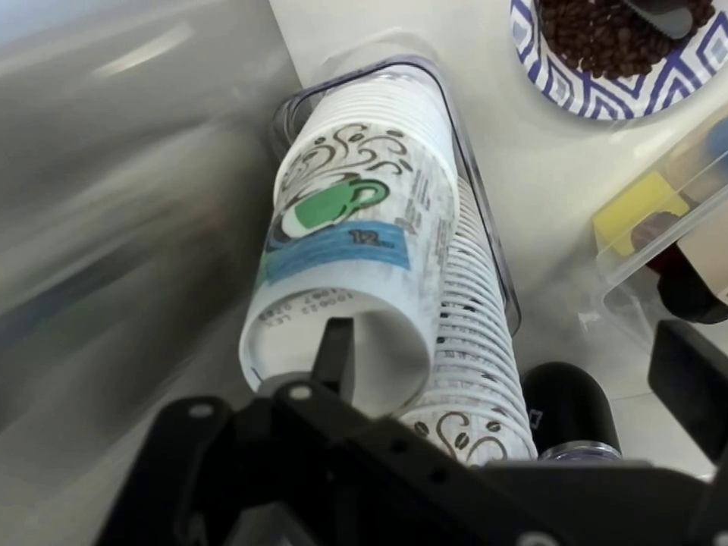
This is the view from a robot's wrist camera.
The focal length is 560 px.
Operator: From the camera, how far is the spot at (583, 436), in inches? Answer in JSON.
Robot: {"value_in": 18.3}
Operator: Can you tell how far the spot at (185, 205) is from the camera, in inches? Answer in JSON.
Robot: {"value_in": 10.0}
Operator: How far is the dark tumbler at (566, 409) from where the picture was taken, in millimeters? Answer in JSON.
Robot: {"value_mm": 490}
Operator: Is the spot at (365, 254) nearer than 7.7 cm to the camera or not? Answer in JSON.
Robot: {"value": false}
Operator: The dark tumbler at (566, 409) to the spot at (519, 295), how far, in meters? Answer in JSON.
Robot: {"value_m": 0.111}
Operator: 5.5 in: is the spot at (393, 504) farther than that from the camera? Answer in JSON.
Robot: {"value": false}
